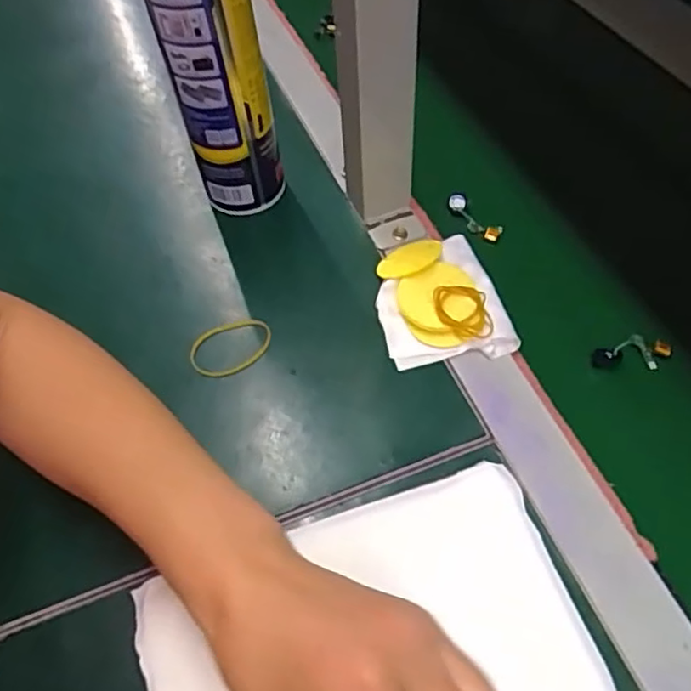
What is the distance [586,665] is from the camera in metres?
0.302

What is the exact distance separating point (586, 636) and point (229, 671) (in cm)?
18.0

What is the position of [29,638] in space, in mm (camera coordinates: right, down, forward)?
(-169, 156, 330)

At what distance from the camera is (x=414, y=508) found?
350 mm

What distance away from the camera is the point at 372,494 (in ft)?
1.182

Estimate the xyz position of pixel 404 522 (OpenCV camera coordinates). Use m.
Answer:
(0.033, 0.098, 0.346)

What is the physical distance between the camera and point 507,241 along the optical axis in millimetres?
504

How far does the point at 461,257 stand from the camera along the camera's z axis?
17.85 inches

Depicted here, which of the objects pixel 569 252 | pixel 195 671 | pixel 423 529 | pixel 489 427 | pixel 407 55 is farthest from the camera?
pixel 569 252

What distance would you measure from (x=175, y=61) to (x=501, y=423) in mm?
316

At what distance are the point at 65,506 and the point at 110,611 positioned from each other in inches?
2.64

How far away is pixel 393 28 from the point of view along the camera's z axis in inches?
16.64

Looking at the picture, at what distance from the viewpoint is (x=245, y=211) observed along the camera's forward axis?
20.21 inches

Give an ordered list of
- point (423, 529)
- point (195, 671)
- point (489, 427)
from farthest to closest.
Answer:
1. point (489, 427)
2. point (423, 529)
3. point (195, 671)

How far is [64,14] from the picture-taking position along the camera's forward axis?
752mm

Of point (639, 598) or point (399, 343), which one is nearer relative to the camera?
point (639, 598)

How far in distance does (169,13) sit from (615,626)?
42.9 centimetres

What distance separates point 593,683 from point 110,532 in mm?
265

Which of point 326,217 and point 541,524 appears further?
point 326,217

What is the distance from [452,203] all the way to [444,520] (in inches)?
10.98

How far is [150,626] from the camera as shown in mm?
322

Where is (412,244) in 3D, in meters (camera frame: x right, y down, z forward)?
(0.050, -0.076, 0.469)

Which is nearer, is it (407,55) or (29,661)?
(29,661)
